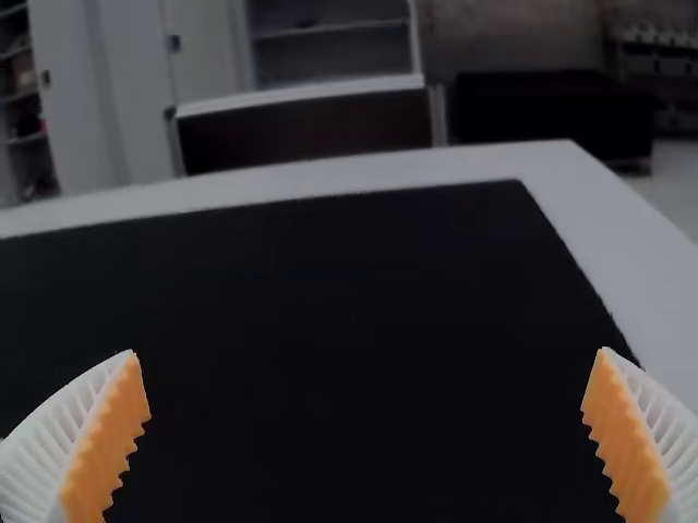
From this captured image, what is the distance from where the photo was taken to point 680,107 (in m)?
3.51

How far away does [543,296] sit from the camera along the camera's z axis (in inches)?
21.39

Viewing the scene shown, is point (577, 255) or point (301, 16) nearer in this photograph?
point (577, 255)

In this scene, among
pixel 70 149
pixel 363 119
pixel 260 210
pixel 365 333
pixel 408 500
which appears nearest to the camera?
pixel 408 500

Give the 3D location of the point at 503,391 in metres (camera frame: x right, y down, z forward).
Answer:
(0.107, 0.087, 0.424)

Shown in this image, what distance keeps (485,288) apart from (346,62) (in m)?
3.49

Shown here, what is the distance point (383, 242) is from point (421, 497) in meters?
0.39

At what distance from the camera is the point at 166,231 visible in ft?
2.68

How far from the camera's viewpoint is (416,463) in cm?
36.8

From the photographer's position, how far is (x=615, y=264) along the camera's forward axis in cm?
60.2

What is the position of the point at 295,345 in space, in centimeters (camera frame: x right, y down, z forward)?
(-5.3, 6.3, 51.4)

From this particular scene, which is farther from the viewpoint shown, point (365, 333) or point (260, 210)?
point (260, 210)

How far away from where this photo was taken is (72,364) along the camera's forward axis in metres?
0.52

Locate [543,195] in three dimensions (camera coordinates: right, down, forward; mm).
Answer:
(266, -110, 819)

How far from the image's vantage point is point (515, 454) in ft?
1.18

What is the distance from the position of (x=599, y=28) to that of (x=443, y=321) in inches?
154.48

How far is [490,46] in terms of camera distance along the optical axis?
3776 millimetres

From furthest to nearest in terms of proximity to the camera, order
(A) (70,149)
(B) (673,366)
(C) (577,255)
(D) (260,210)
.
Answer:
(A) (70,149) → (D) (260,210) → (C) (577,255) → (B) (673,366)

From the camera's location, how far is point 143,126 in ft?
11.84

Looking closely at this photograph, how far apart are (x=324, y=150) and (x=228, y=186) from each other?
66.8 cm

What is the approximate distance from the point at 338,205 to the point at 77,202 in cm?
63.1

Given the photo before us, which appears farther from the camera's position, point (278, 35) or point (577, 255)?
point (278, 35)

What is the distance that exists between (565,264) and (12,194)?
14.627ft
